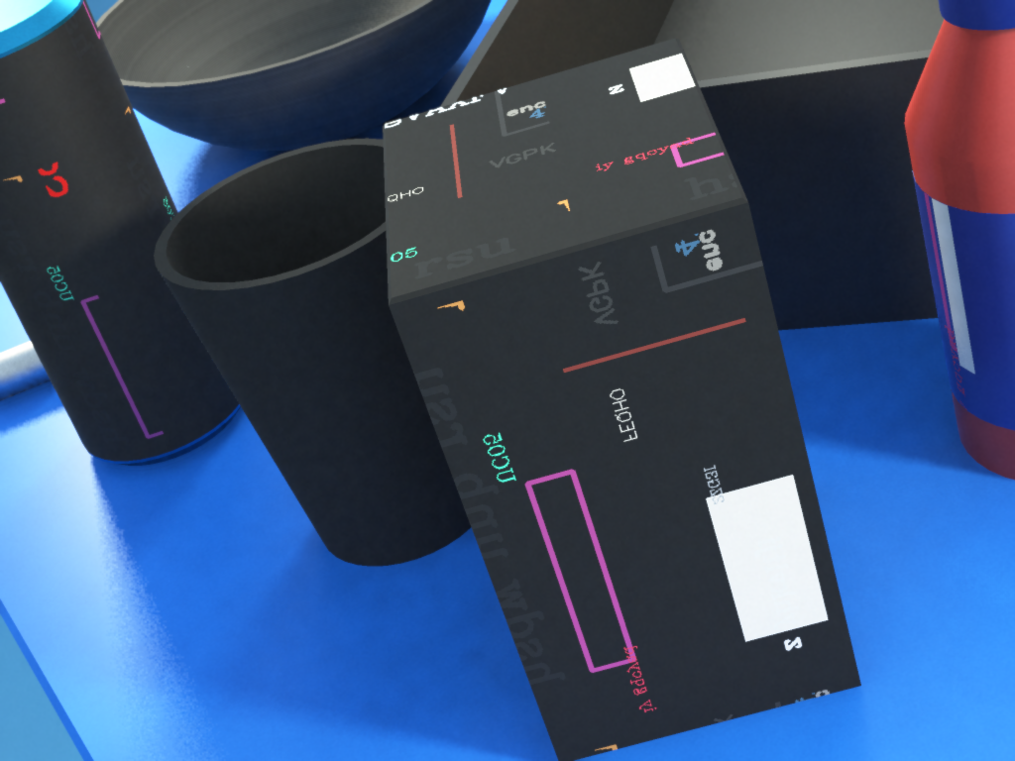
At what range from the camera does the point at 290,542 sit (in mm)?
463

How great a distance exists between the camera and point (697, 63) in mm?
630

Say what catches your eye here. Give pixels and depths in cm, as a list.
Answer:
- box [615,399]: 32.1 cm

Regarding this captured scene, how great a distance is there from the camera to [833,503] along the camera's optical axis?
415mm

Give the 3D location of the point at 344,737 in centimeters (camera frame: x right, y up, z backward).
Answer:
(-3.7, -8.0, -39.5)

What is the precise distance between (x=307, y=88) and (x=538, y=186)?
304 mm

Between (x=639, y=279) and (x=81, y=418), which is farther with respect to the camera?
(x=81, y=418)

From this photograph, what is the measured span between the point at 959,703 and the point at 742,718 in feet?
0.145

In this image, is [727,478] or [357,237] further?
[357,237]

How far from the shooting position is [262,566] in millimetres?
458

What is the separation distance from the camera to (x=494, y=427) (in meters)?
0.323

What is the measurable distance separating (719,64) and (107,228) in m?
0.247

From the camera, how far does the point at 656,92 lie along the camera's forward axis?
346 mm

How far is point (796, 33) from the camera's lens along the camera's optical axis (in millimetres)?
628

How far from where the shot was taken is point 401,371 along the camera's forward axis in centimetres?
41.0

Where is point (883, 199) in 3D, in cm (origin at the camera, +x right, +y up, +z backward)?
(9.6, 4.6, -44.8)

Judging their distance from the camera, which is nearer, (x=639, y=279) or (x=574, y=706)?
(x=639, y=279)

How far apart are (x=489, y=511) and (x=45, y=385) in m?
0.283
